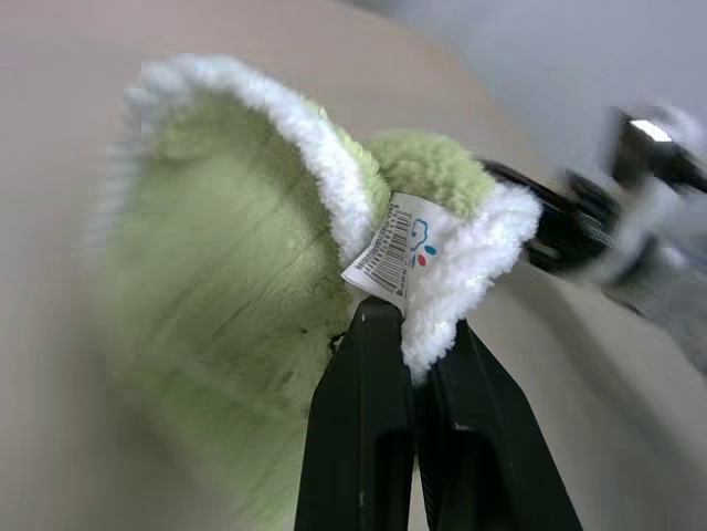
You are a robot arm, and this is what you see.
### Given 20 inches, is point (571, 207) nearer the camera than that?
yes

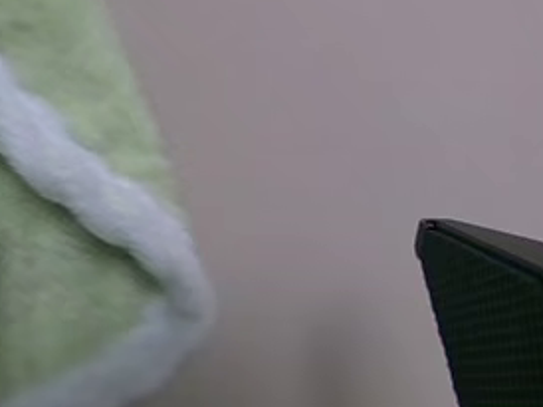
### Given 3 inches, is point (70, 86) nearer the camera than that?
no

